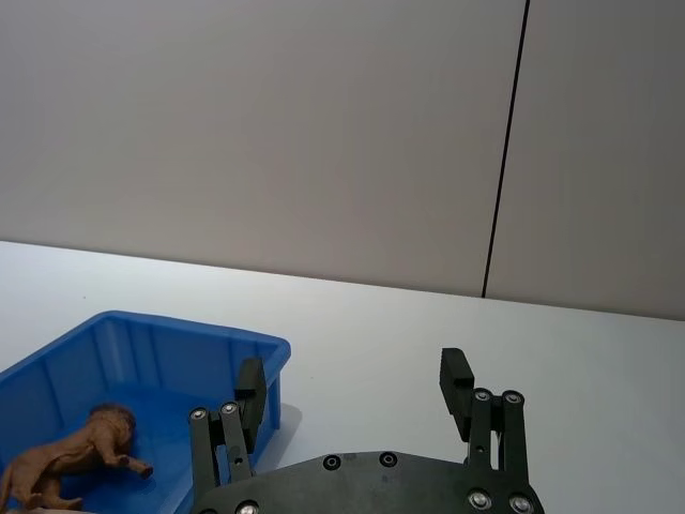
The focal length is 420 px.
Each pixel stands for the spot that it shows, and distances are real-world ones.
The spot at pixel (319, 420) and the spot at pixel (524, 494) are 27.6 cm apart.
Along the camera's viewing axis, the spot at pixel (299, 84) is 51.5 cm out.
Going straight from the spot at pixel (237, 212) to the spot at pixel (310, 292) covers 15.9 cm.
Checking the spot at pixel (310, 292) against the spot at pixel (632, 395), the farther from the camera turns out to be the spot at pixel (310, 292).
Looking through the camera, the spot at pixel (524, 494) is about 9.3 cm away.
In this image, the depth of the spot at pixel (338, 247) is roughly 58.5 cm.
